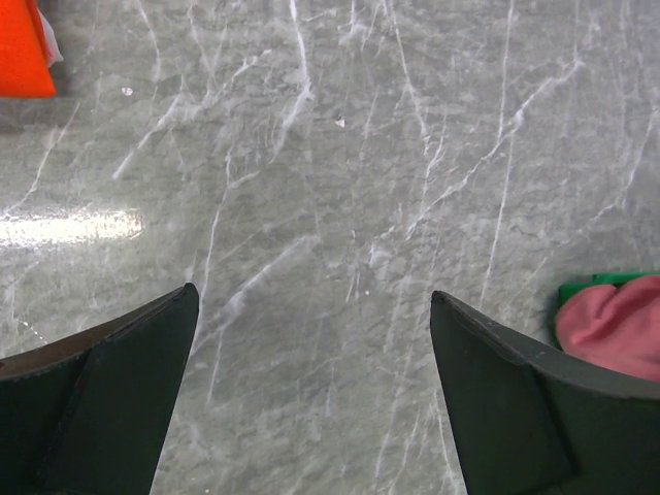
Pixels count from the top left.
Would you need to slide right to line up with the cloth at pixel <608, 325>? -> Yep
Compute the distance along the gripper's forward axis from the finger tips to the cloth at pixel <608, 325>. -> About 12.9 centimetres, forward only.
